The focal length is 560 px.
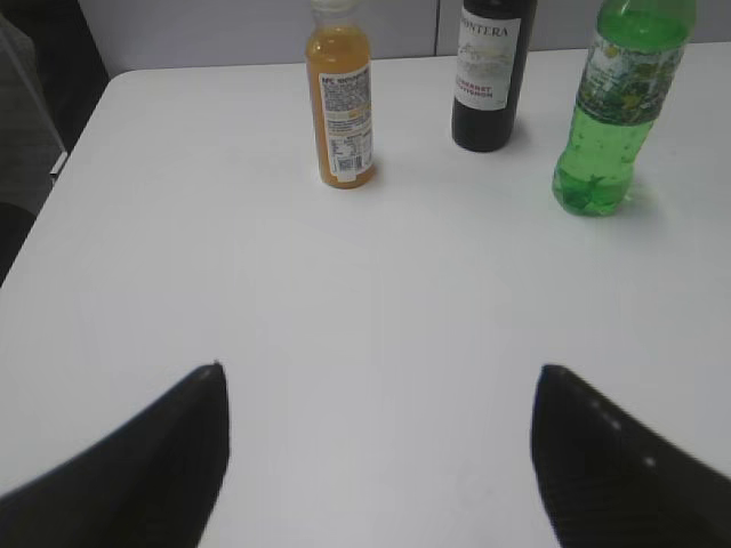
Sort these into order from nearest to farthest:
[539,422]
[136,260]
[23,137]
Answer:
[539,422] < [136,260] < [23,137]

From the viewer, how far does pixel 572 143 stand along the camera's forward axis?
1.525ft

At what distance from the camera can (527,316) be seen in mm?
432

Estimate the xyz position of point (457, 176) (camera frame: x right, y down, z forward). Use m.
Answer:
(0.087, -0.080, 0.549)

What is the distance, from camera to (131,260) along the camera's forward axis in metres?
0.472

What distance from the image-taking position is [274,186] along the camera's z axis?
0.539 meters

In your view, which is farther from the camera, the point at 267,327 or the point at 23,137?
the point at 23,137

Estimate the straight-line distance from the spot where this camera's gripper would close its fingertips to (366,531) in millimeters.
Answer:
243

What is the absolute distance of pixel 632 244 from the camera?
1.587 ft

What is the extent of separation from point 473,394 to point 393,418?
5.8 centimetres

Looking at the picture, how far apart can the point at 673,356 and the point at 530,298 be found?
106 millimetres

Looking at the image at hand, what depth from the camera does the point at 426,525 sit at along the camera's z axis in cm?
33.0

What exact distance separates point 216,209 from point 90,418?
211mm

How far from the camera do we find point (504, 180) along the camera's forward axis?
545 mm

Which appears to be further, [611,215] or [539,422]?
[611,215]

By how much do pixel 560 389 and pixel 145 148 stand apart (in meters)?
0.558

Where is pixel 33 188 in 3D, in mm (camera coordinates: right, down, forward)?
(-1008, -209, 1701)

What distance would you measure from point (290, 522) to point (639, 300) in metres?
0.305

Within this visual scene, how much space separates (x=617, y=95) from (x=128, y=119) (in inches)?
19.15

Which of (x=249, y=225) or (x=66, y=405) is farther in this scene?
(x=249, y=225)

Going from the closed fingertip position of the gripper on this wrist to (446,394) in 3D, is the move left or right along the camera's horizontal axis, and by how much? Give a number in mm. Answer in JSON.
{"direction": "right", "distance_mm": 51}

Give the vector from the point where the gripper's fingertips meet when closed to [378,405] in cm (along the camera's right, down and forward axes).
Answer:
(0.4, 6.8, 26.2)

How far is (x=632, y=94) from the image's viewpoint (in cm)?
39.8

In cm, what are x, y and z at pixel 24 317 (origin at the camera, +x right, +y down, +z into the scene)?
(-26.2, 4.5, 43.0)

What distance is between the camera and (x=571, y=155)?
47.2cm

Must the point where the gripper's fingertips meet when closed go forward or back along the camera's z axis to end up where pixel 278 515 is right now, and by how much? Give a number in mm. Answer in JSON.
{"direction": "forward", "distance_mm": 214}

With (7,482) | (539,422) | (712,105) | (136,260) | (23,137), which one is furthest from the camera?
(23,137)
